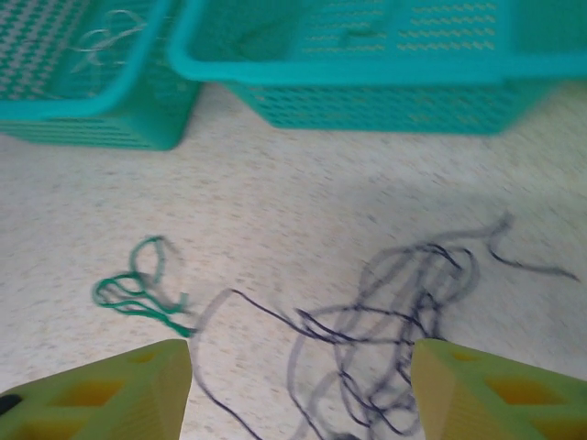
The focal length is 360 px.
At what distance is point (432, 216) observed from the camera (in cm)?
25.6

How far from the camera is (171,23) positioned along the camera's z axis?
259mm

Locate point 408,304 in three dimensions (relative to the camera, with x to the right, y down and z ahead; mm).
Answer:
(75, 54, 238)

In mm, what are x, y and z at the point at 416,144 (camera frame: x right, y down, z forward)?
(96, -62, 281)

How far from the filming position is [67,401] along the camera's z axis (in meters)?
0.067

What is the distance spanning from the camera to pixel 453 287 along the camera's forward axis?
23.5 centimetres

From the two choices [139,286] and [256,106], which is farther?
[139,286]

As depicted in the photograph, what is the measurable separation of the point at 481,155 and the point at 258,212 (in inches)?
6.92

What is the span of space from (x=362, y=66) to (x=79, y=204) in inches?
11.66

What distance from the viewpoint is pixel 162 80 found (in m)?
0.282

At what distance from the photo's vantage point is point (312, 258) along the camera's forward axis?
0.873 ft

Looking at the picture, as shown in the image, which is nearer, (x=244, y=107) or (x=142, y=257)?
(x=142, y=257)

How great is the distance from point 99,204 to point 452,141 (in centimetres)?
31.6

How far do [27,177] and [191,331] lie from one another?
0.269 meters

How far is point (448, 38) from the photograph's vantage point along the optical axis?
30.7 centimetres

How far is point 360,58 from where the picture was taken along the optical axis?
0.323 metres

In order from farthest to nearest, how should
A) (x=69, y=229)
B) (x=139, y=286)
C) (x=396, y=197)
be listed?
(x=69, y=229)
(x=139, y=286)
(x=396, y=197)
